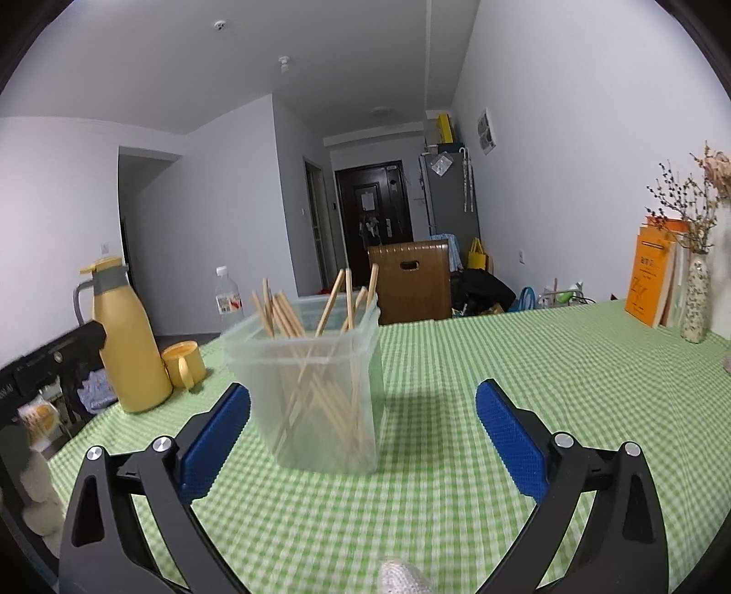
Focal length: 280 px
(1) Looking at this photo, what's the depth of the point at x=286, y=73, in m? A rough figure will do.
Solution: approximately 1.98 meters
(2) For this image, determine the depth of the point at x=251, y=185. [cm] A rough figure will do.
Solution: approximately 262 centimeters
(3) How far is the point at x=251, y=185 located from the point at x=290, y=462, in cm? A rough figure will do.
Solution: approximately 295 centimeters
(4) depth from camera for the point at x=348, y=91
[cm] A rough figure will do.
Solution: approximately 258 centimeters
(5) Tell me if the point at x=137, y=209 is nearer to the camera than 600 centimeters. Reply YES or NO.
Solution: YES
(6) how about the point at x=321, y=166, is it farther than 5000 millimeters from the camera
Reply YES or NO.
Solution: NO
